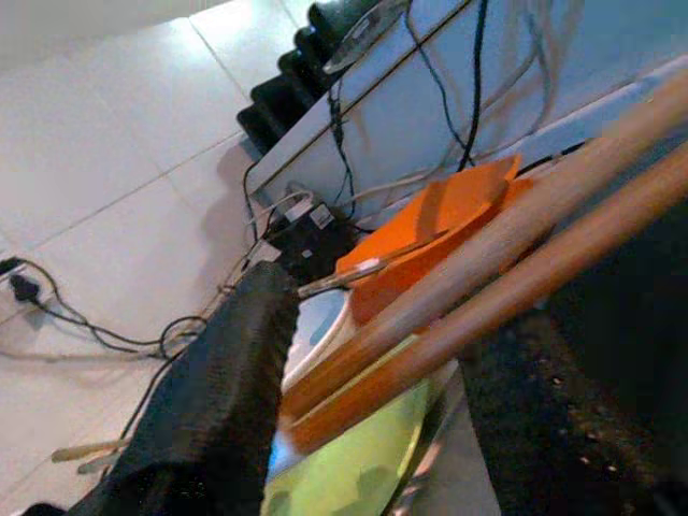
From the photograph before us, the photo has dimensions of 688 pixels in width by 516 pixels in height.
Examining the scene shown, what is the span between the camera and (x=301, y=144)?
2.282 feet

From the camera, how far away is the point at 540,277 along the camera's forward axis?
0.077 metres

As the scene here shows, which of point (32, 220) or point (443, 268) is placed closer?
point (443, 268)

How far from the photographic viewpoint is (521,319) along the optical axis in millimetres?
77

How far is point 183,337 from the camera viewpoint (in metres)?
0.750

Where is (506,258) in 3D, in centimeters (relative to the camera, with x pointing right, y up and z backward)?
(3.1, -0.1, -8.2)

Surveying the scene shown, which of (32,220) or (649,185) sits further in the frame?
(32,220)

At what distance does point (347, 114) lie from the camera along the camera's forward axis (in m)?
0.607

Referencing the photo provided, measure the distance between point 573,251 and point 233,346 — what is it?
0.205 feet

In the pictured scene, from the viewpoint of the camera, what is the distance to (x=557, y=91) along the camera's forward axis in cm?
42.7

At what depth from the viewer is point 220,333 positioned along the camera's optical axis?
7.4 centimetres

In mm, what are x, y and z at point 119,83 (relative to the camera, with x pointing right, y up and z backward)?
(-412, 314, -789)

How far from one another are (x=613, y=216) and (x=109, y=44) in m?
0.943

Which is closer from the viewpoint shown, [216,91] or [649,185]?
[649,185]

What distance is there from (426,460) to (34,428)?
67.3 cm

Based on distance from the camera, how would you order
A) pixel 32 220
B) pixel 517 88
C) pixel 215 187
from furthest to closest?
1. pixel 215 187
2. pixel 32 220
3. pixel 517 88

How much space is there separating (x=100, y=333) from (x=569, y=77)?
739 millimetres

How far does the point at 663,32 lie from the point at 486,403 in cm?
41.8

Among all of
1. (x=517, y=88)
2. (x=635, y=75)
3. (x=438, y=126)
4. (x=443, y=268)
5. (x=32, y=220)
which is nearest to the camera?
(x=443, y=268)

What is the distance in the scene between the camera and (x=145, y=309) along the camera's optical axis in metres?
0.739

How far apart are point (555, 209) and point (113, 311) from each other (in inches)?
30.11

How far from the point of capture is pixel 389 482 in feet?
0.669

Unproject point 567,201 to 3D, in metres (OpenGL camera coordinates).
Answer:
(0.044, 0.010, -0.084)
